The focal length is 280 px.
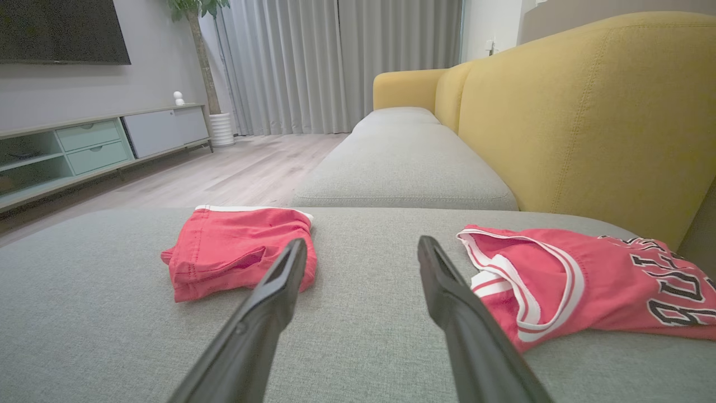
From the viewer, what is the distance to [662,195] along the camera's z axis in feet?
1.639

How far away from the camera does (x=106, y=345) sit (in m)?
0.237

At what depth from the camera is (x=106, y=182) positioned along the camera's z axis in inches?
87.34

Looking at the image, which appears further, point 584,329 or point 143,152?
point 143,152

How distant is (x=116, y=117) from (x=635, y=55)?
2.756 metres

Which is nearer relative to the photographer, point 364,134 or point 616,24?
point 616,24

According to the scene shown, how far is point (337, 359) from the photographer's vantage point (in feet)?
0.702

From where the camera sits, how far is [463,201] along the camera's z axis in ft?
2.021

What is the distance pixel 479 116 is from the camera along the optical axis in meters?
1.117

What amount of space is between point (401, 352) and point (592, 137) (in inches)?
21.57

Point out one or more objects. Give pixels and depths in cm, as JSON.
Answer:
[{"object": "low cabinet", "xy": [89, 145], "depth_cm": 180.5}]

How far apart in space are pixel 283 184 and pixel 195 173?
0.969m

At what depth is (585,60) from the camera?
476mm

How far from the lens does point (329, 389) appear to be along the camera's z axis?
7.70 inches

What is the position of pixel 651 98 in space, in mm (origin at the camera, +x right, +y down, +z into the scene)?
(500, -213, 441)

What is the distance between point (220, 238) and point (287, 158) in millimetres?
2393

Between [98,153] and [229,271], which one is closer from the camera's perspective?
[229,271]

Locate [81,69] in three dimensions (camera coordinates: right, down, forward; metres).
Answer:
(-2.065, -1.154, 1.934)
